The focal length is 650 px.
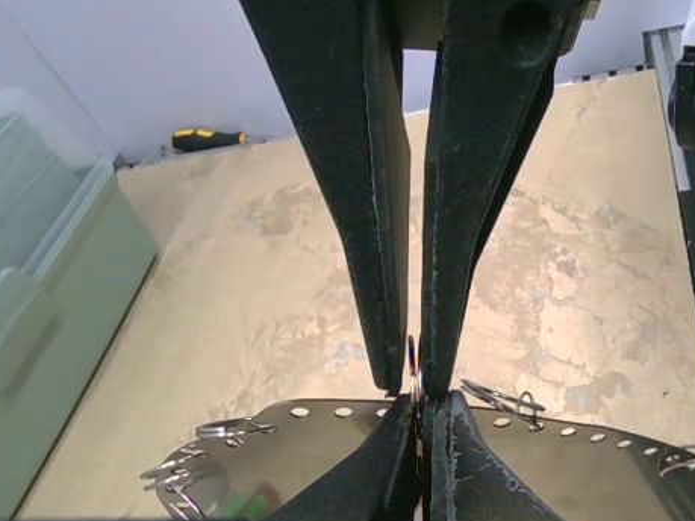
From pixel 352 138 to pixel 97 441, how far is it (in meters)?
0.566

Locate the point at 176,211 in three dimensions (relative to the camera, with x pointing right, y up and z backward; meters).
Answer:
(-0.196, 0.057, -0.821)

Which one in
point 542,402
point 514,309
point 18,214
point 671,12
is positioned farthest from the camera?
point 671,12

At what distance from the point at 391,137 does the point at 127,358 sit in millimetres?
604

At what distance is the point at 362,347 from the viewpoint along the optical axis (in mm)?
548

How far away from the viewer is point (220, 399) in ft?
1.881

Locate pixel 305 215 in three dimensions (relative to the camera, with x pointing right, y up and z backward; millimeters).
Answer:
(-41, 47, -713)

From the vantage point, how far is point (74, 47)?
90.0cm

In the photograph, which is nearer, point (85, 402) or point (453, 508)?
point (453, 508)

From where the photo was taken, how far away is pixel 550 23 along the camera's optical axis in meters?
0.089

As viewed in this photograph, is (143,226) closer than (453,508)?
No

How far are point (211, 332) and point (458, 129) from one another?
0.567 meters

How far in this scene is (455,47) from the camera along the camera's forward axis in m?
0.092

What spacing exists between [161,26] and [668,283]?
0.667 metres

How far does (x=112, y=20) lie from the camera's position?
85.7cm

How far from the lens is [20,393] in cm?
57.9

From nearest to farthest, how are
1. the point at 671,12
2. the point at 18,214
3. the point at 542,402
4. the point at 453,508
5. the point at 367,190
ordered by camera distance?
the point at 453,508 → the point at 367,190 → the point at 542,402 → the point at 18,214 → the point at 671,12

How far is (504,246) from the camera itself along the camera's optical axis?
56.2 cm

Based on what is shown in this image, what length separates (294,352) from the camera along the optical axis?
576 millimetres

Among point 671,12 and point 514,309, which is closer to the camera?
point 514,309

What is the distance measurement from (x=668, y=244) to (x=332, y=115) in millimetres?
466

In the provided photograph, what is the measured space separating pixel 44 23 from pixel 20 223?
1.243 ft

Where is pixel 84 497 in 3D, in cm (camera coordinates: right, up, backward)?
(-20.9, -19.2, -55.9)
